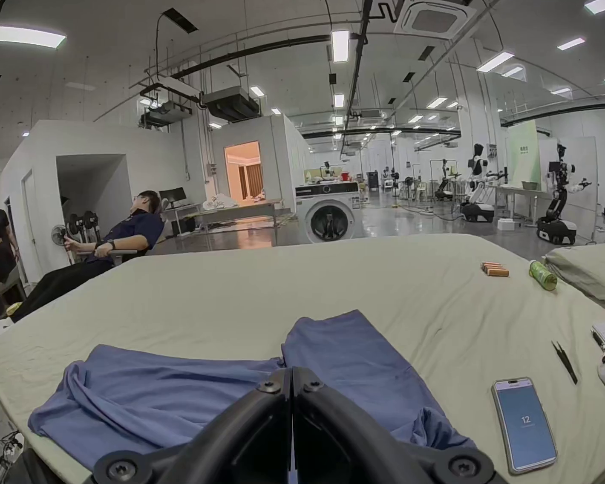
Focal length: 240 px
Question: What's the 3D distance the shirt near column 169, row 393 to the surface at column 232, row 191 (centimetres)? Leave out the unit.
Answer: 759.7

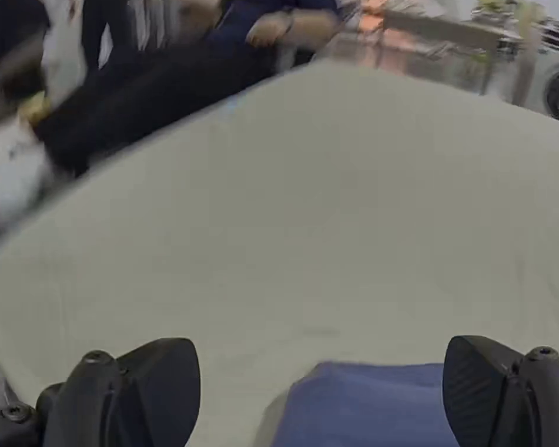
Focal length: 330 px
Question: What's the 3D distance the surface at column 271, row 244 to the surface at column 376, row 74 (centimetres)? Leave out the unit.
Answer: 82.4

